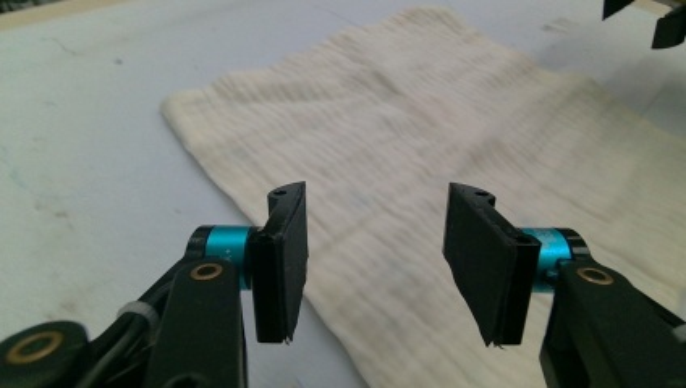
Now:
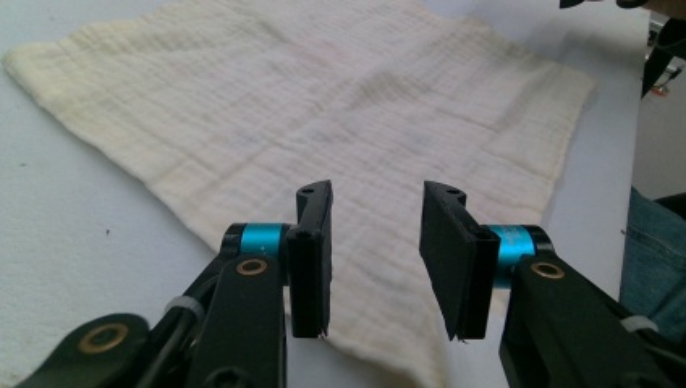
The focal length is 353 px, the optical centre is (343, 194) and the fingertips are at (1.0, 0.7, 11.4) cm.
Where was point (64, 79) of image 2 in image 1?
[206, 125]
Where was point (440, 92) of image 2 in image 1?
[546, 165]
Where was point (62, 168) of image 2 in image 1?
[205, 216]
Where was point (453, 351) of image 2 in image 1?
out of view
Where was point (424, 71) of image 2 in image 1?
[530, 138]
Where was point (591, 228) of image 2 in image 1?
out of view
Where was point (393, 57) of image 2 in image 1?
[500, 118]
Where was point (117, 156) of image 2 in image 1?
[247, 208]
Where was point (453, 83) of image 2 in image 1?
[559, 153]
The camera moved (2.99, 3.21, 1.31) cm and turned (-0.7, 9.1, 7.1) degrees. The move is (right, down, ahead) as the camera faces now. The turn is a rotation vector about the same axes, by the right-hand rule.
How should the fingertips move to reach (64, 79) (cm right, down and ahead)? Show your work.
Match in image 1: (206, 125)
Lens distortion: small
With the camera's turn undone = (206, 125) rotated by (0.7, -9.1, -7.1) degrees = (128, 137)
Parallax in x = 128 - 64 = 64 px
Pixels from centre = 128 - 343 = -215 px
Depth = (focal length · move right - pixels from centre · move ahead) / parallax = (353 · 2.99 - (-215) · 1.31) / 64 = (1055.47 - (-281.65)) / 64 = 1337.12 / 64 = 20.9 cm
Right of the camera ≈ -16.7 cm
Down from the camera ≈ -6.9 cm
Offset = (right, down, depth) - fingertips = (-16.7, -6.9, 20.9) - (1.0, 0.7, 11.4) = (-17.7, -7.6, 9.5) cm
Would closing now pinch that exact spot? no
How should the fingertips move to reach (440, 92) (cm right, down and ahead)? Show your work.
Match in image 1: (546, 165)
Lens distortion: small
With the camera's turn undone = (546, 165) rotated by (0.7, -9.1, -7.1) degrees = (473, 143)
Parallax in y = 143 - 92 = 51 px
Pixels from centre = 143 - 194 = -51 px
Depth = (focal length · move down - pixels from centre · move ahead) / parallax = (353 · 3.21 - (-51) · 1.31) / 51 = (1133.13 - (-66.81)) / 51 = 1199.94 / 51 = 23.5 cm
Right of the camera = (x - centre x) · depth / focal length = (440 - 343) · 23.5 / 353 = 6.5 cm
Down from the camera = (y - centre y) · depth / focal length = (92 - 194) · 23.5 / 353 = -6.8 cm
Offset = (right, down, depth) - fingertips = (6.5, -6.8, 23.5) - (1.0, 0.7, 11.4) = (5.5, -7.5, 12.1) cm
Would closing now pinch that exact spot? no
